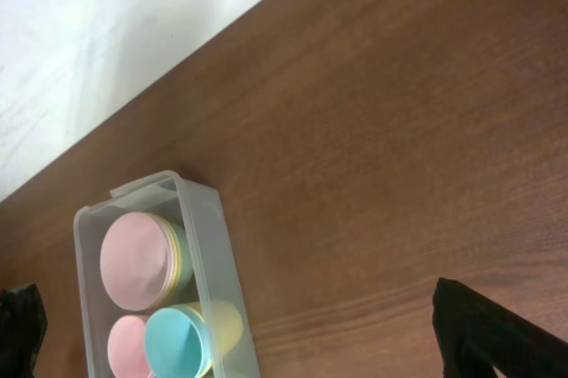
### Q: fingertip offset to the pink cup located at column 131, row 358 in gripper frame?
115 mm left / 318 mm down / 236 mm forward

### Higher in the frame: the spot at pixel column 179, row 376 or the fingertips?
the fingertips

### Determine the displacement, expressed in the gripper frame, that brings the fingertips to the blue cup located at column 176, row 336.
56 mm left / 258 mm down / 214 mm forward

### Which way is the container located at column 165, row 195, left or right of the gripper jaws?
left

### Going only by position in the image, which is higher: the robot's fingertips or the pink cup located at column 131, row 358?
the robot's fingertips

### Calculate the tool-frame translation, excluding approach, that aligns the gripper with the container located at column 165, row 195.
85 mm left / 175 mm down

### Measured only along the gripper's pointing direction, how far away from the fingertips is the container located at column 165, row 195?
364 mm

